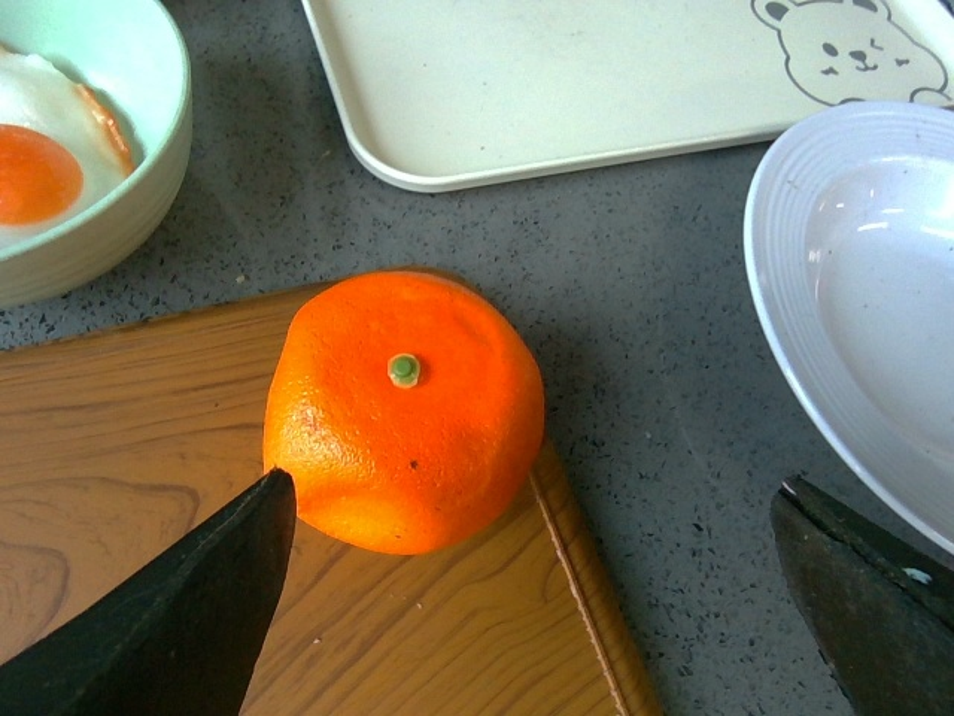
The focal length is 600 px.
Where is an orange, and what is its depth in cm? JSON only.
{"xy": [403, 409], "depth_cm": 13.3}
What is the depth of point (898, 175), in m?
0.27
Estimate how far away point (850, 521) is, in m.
0.09
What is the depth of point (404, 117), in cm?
25.8
